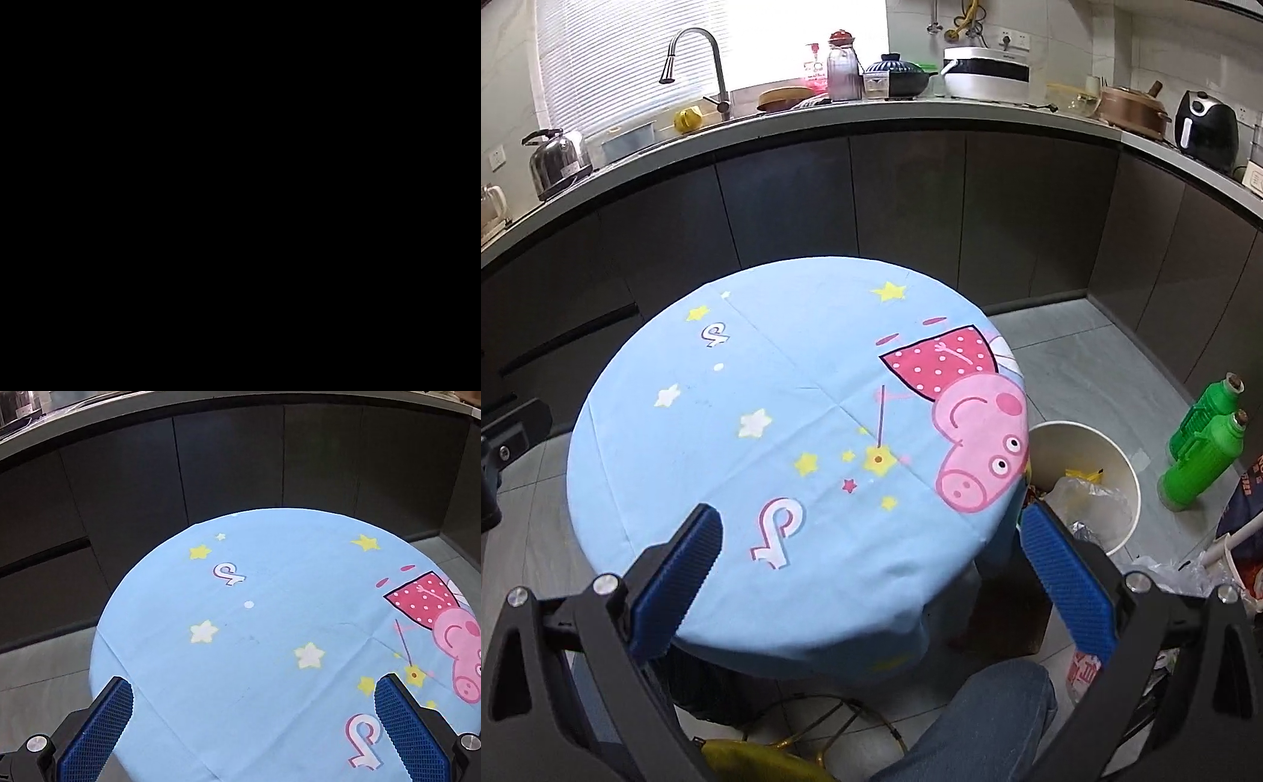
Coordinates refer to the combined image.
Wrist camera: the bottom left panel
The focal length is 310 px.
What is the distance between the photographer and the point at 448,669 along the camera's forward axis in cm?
30.7

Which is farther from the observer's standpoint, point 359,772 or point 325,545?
point 325,545

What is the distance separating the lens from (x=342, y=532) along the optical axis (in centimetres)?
53.0

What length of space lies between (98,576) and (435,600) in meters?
1.011

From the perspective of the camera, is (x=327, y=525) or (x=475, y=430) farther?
(x=475, y=430)

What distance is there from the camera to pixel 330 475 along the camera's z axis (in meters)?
1.031

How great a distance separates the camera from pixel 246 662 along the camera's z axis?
0.349 metres

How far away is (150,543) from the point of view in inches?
39.17

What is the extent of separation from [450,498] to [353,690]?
1.543 meters

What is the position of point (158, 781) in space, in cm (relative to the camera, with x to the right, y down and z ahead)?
(-8.2, 18.9, 24.5)

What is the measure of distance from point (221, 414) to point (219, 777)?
2.840 feet

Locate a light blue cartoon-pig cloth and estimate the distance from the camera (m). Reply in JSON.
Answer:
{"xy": [279, 641], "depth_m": 0.367}

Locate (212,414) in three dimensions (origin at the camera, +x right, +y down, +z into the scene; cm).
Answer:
(-8.7, -49.7, 77.4)

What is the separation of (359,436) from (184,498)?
66.1 cm

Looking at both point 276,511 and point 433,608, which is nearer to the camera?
point 433,608

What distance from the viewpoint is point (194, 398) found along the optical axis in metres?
0.724

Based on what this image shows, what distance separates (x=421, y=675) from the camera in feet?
1.015

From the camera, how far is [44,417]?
820mm
